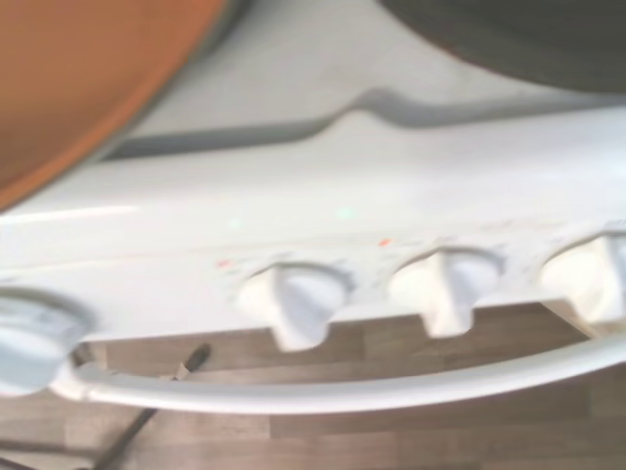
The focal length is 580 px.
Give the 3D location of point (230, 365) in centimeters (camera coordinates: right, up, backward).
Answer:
(-17.8, -24.8, -114.6)

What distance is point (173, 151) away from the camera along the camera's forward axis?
0.235 meters

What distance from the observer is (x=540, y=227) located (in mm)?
243

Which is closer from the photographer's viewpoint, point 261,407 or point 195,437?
point 261,407

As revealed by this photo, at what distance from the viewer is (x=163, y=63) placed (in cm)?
16.7

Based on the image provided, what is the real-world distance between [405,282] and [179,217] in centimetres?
10.2

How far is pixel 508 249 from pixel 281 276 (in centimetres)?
10.0

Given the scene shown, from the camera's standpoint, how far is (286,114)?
0.234m

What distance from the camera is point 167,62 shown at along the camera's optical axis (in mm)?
167

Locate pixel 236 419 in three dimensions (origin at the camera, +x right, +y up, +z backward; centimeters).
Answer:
(-16.5, -35.1, -114.1)

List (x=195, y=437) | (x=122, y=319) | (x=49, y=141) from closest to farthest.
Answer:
(x=49, y=141) → (x=122, y=319) → (x=195, y=437)

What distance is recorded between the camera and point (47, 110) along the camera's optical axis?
22.0 centimetres

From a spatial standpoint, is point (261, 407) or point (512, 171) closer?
point (512, 171)

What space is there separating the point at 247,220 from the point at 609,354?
241 mm

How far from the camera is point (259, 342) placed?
114.5 cm

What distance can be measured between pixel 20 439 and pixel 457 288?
3.854ft

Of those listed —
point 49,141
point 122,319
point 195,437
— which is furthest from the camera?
point 195,437

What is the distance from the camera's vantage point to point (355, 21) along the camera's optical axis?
23.3cm

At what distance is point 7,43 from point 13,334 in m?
0.122

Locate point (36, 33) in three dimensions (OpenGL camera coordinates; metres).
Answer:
(-0.108, 0.078, -0.225)

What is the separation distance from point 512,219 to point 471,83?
0.056 metres

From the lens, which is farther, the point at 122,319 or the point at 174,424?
the point at 174,424

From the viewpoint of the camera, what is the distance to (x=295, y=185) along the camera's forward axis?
0.721ft
